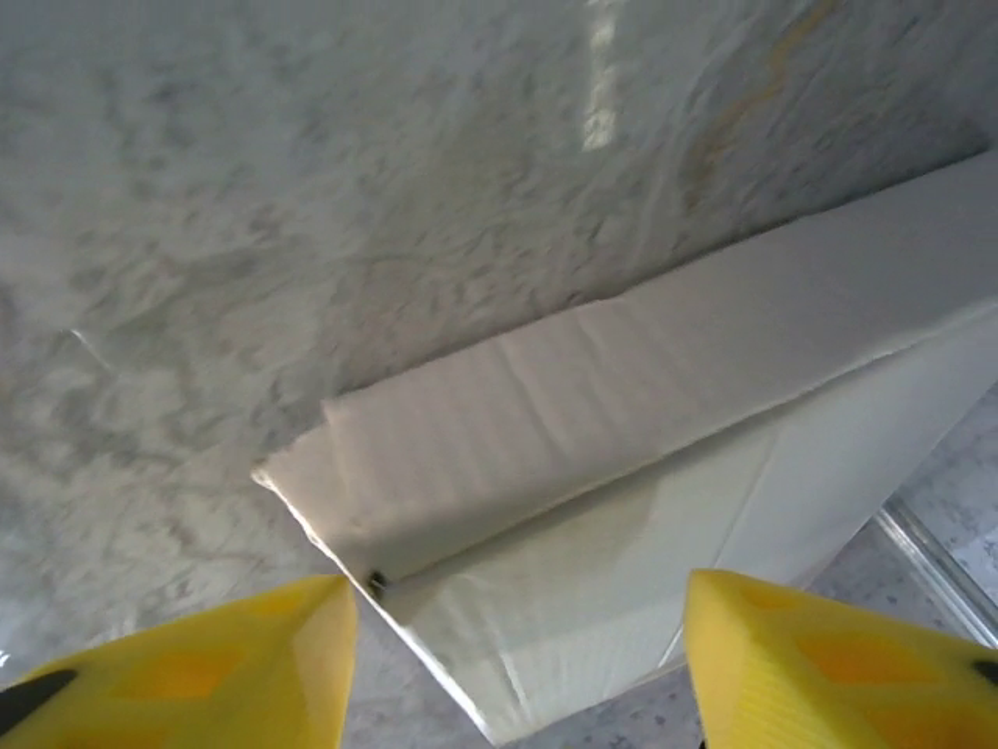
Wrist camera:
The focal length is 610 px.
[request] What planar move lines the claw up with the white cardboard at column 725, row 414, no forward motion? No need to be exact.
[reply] About 30 mm right and 29 mm up.
